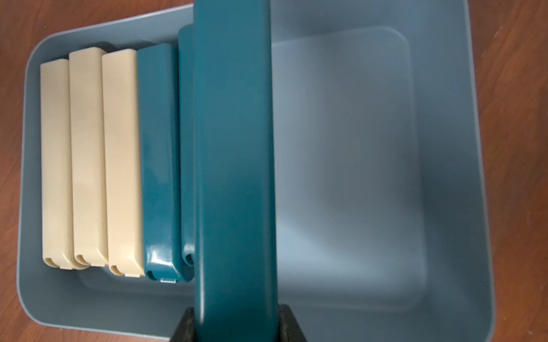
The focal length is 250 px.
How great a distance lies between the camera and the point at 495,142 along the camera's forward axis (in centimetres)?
16.8

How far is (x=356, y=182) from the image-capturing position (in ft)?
0.56

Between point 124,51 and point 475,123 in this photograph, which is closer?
point 475,123

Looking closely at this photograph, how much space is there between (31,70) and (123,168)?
104mm

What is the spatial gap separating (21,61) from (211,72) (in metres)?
0.27

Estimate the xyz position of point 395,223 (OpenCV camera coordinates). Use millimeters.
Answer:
(73, 31, 165)

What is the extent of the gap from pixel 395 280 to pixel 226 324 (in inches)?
5.03

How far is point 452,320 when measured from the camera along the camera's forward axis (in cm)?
13.4

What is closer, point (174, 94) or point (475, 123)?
point (475, 123)

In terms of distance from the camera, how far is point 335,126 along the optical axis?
0.571 feet

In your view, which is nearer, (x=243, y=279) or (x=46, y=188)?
(x=243, y=279)

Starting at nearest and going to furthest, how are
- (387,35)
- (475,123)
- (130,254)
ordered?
1. (475,123)
2. (130,254)
3. (387,35)

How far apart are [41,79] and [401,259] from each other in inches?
10.64

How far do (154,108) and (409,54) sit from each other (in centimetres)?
16.4

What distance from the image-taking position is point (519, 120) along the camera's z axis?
0.17 m

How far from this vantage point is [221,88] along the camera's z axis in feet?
0.27

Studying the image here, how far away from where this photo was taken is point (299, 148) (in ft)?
0.58

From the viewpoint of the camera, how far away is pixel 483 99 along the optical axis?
17.1 centimetres

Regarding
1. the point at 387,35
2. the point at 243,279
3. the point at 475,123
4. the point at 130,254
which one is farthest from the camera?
the point at 387,35

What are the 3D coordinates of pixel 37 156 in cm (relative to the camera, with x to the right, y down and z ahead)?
(-17.2, -1.0, 16.3)

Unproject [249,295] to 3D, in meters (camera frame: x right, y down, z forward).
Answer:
(-0.007, 0.034, 0.072)

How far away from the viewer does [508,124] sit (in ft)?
0.55

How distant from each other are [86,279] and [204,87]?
198 mm
